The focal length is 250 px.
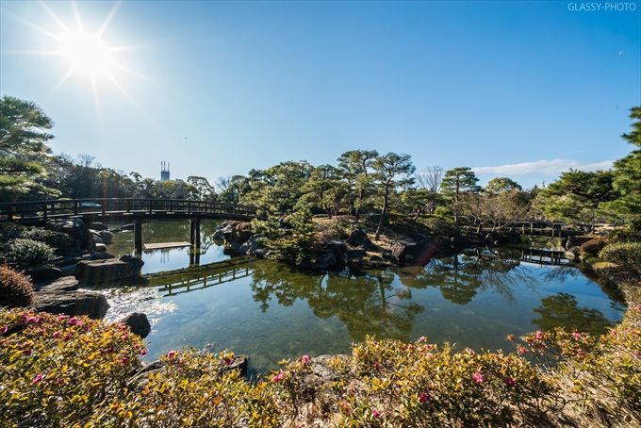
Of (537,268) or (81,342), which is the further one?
(537,268)

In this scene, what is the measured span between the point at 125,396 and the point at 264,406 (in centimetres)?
132

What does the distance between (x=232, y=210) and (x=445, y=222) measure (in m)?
20.5

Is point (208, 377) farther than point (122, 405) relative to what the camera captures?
Yes

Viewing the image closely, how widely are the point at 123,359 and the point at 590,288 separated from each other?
1753 cm

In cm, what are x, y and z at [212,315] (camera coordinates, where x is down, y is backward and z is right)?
(340, -850, -363)

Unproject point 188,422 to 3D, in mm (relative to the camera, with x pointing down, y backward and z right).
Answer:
(1665, -2018, -1056)

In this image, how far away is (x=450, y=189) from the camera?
3519 cm

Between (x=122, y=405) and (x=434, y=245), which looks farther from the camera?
(x=434, y=245)

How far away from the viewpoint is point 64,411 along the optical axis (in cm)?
202

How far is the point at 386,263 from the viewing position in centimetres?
1514

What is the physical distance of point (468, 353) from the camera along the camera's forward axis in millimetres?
3244

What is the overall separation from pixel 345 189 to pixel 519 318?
48.1 ft

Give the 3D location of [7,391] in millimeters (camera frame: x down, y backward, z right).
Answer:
(1365, -1943, -2407)

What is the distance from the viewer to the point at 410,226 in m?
23.6

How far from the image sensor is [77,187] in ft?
110

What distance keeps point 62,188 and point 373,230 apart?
39.1 m

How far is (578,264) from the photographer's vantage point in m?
16.9

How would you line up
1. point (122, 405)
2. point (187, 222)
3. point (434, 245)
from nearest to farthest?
point (122, 405)
point (434, 245)
point (187, 222)

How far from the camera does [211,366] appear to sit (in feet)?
10.5

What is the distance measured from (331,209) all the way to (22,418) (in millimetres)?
22192

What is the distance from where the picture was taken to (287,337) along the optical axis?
7.15m

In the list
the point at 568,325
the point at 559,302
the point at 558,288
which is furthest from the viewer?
the point at 558,288
